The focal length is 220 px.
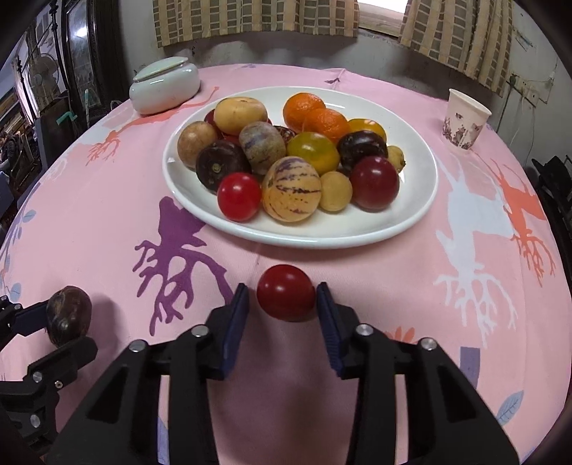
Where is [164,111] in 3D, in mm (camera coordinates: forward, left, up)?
(303, 209, 215)

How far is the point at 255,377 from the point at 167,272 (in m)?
0.090

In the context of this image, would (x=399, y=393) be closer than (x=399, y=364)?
No

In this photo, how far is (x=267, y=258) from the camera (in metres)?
0.142

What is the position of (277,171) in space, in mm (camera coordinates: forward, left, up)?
(130, 4, 38)

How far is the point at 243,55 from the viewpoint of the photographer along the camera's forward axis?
29.20 inches

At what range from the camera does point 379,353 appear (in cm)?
6.4

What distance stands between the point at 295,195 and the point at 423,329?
0.120 meters

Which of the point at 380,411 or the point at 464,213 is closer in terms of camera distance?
the point at 380,411

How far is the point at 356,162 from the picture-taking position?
15.7 centimetres

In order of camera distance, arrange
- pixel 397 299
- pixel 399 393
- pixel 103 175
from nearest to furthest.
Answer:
pixel 399 393, pixel 397 299, pixel 103 175

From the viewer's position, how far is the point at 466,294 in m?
0.122

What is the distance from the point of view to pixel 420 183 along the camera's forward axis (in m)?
0.157

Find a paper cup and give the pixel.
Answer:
(465, 120)

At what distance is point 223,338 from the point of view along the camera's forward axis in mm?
77

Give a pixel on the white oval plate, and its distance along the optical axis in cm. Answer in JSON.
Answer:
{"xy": [322, 240], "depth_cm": 11.1}

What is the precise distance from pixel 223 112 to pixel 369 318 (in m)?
0.183

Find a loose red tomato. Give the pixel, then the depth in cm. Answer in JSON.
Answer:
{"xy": [286, 292], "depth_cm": 10.8}

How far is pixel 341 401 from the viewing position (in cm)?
9.3

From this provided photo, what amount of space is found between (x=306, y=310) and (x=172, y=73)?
395 millimetres
